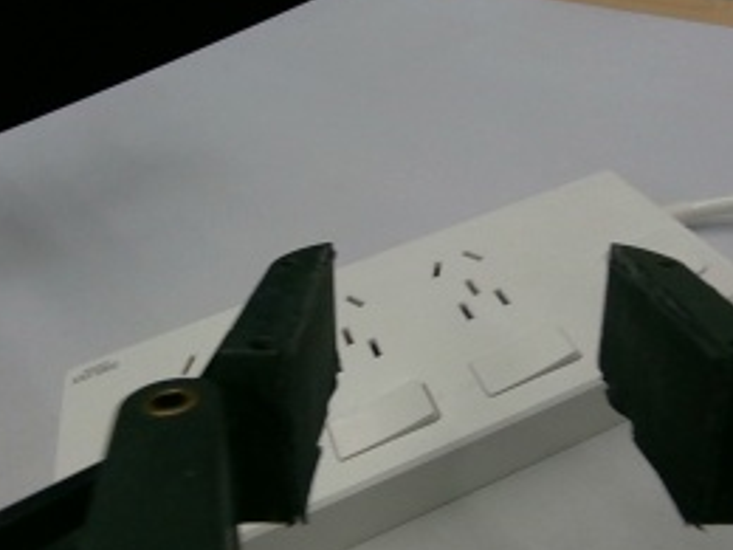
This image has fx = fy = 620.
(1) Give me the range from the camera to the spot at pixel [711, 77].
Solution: 31.1 centimeters
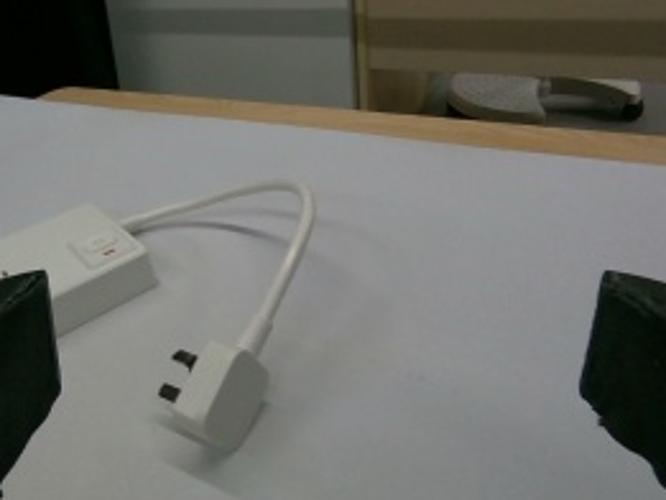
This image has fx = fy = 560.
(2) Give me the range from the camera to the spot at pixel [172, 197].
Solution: 39.8 centimeters
